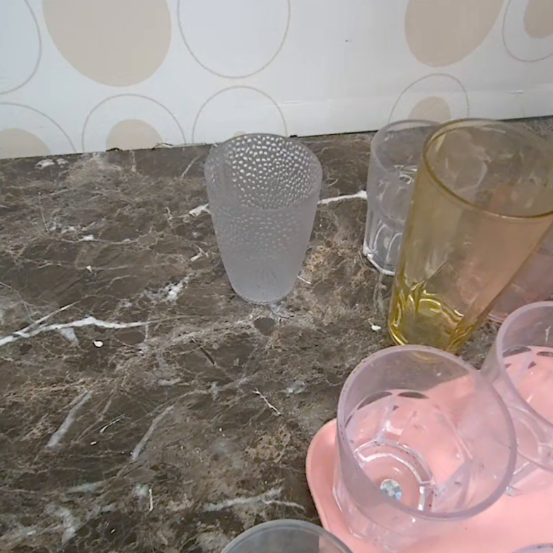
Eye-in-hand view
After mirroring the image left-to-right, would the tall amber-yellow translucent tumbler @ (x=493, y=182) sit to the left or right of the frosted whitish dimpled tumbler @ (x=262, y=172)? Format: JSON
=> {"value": "left"}
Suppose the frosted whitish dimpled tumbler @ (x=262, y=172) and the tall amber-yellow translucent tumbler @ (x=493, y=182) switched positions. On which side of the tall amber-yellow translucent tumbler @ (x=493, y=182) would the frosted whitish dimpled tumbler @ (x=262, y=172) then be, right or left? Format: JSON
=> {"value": "right"}
